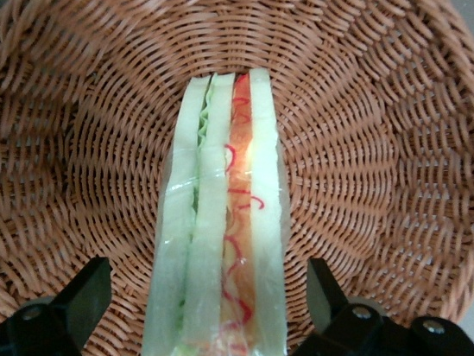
Input: How far would the fingers have to move in a straight line to touch the sandwich at pixel (224, 220)?
Output: approx. 1.5 in
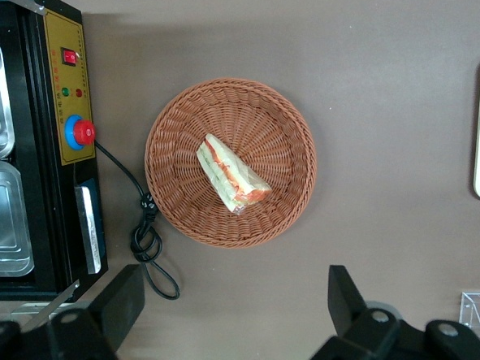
Input: How far would the fingers have to move in a straight line to touch the sandwich?
Output: approx. 12.9 in
